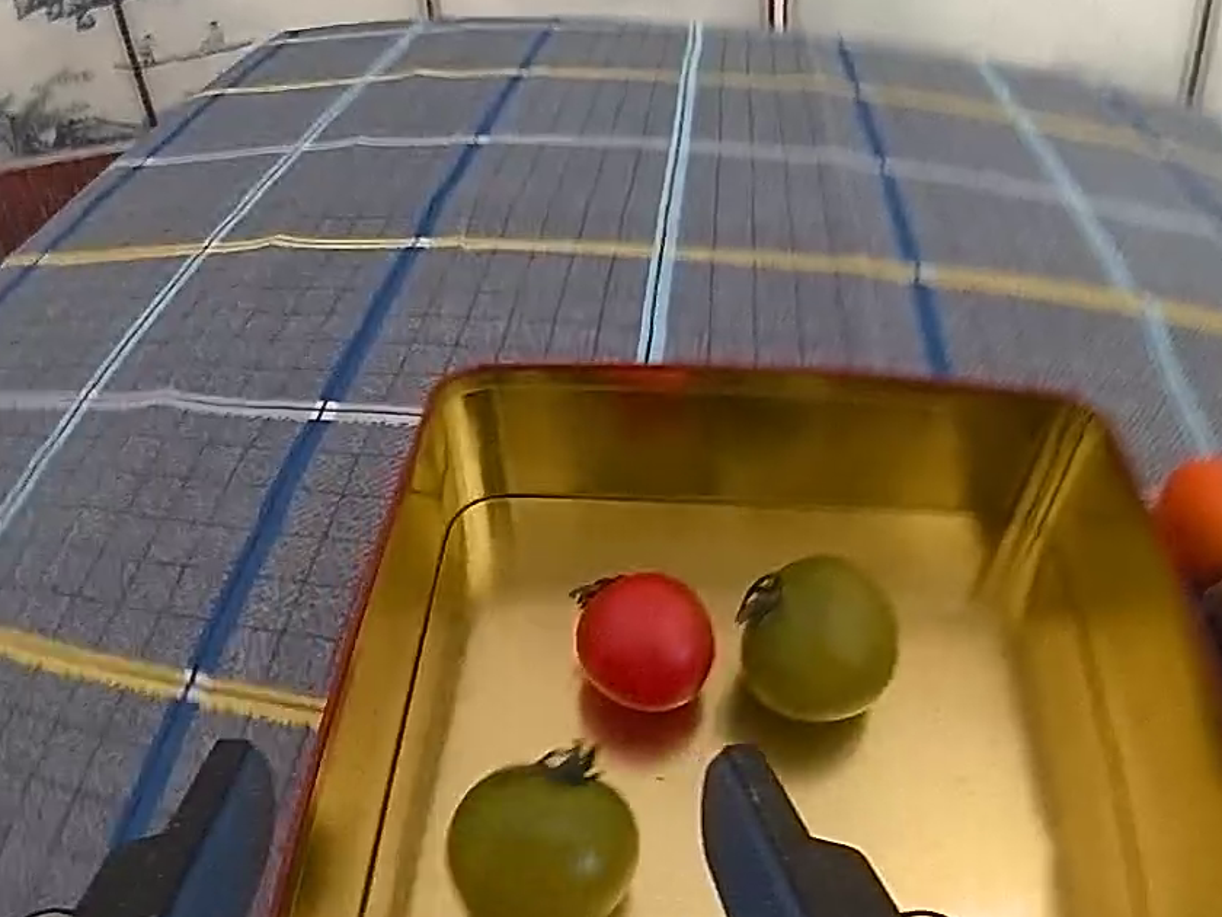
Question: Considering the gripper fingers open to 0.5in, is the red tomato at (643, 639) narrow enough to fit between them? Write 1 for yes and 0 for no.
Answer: 0

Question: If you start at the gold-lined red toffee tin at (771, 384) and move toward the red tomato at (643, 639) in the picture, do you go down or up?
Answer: down

